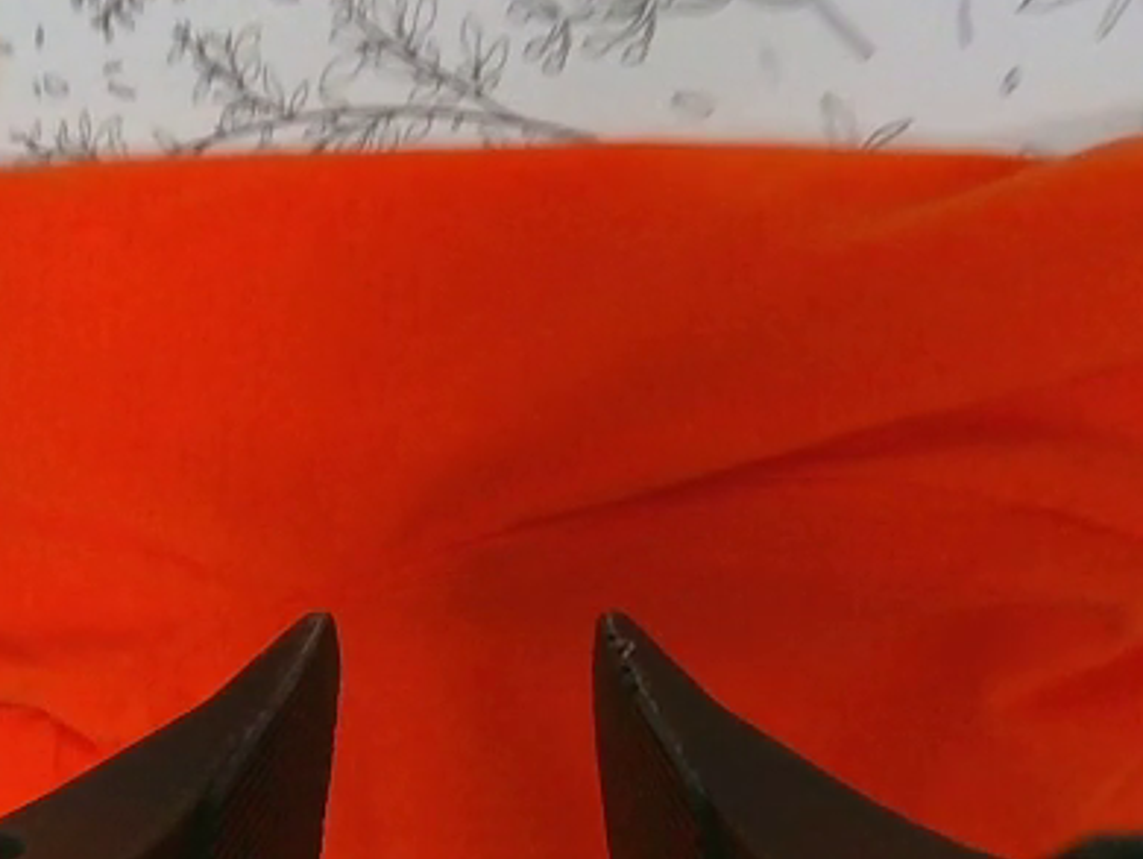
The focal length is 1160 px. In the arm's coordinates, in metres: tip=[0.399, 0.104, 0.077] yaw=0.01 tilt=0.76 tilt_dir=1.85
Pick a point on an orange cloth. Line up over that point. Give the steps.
Orange cloth: pixel (994, 470)
Spot straight below the gripper: (545, 553)
Error right in the picture ~ 0.072 m
Error up in the picture ~ 0.017 m
Picture right, in the arm's axes = (cos(yaw), sin(yaw)) = (cos(0.01), sin(0.01)) = (1.000, 0.010)
Picture up, in the arm's axes = (-sin(yaw), cos(yaw)) = (-0.010, 1.000)
Move = error right * picture right + error up * picture up = 0.072 * (1.000, 0.010) + 0.017 * (-0.010, 1.000) = (0.072, 0.018) m
Target = tip + move = (0.399, 0.104) + (0.072, 0.018) = (0.471, 0.122) m
Length of the move = sqrt(0.072**2 + 0.018**2) = 0.074 m
Already lined up (within 0.02 m)? 0.074 >= 0.02, so no
